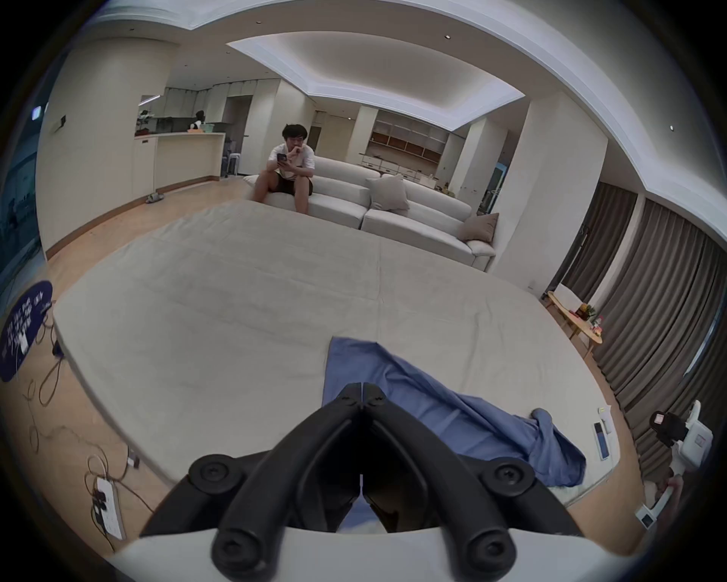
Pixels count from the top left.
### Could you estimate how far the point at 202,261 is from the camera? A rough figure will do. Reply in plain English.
Approximately 0.5 m.

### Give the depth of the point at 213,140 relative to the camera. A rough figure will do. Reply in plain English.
About 2.7 m from the camera.

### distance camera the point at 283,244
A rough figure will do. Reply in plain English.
0.7 m from the camera.

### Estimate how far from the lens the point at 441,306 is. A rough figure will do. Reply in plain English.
Maybe 0.7 m.

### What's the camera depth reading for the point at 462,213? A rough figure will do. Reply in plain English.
About 2.3 m from the camera.

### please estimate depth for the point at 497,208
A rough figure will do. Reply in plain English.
It's 1.9 m away.

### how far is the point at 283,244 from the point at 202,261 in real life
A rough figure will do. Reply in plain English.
About 0.3 m.

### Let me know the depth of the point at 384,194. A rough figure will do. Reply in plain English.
About 2.2 m from the camera.

